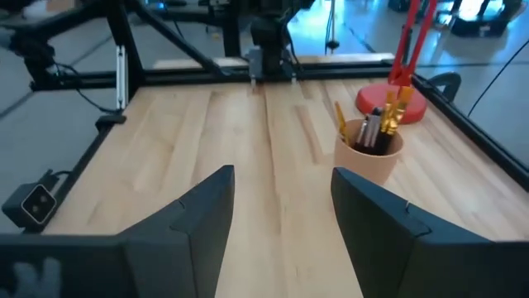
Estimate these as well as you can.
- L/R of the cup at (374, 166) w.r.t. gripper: right
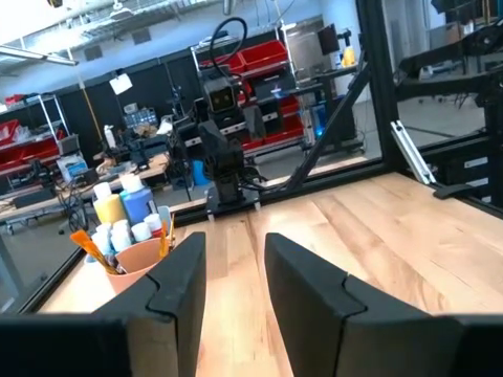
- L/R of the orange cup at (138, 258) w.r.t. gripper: left
